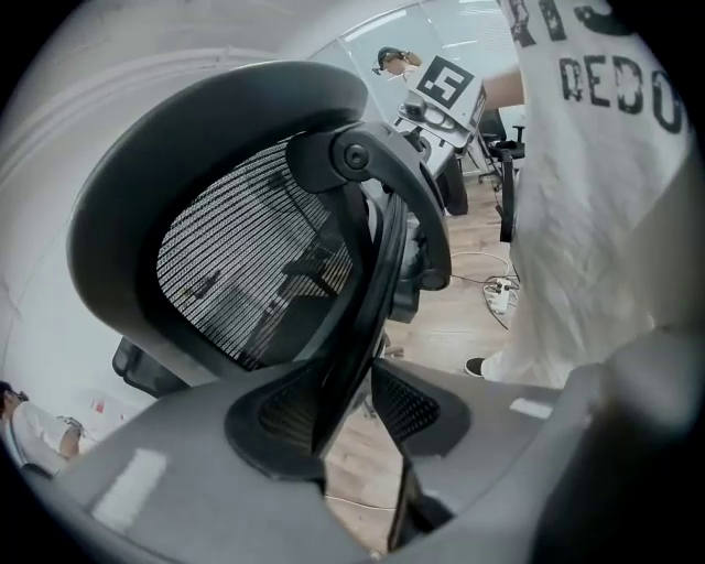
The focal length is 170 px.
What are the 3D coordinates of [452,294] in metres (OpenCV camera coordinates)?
(0.703, 0.116, 1.054)

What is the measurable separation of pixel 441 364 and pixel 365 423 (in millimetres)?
549

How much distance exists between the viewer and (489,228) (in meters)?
1.23

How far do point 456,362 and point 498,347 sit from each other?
0.26m

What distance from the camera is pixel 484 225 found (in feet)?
4.22

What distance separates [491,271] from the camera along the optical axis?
3.286 feet

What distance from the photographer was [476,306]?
36.12 inches

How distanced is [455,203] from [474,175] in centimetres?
116.3

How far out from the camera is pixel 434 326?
983mm

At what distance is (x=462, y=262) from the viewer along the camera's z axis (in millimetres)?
1167

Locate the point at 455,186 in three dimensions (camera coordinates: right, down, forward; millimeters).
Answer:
(999, -881, 1325)

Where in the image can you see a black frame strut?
(358, 329)

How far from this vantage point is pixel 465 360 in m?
0.77

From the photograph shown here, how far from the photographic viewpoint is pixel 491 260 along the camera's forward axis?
105.0 centimetres
